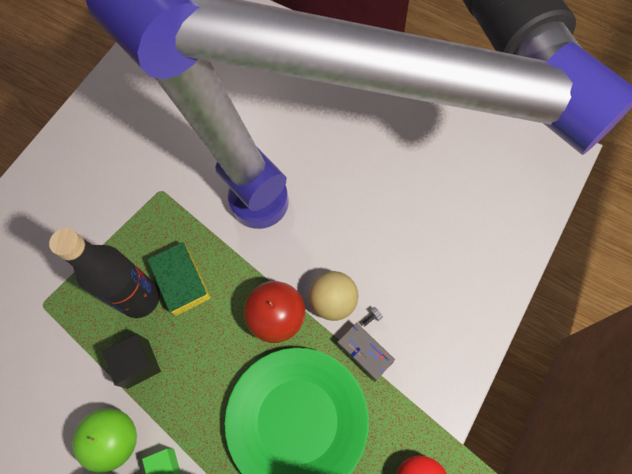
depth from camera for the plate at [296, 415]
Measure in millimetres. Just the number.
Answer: 723
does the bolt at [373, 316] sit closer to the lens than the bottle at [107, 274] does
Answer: No.
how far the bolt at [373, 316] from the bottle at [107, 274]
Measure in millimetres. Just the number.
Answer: 346
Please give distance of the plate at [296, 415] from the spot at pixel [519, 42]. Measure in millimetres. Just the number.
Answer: 510
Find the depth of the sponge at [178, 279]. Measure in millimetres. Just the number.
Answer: 768
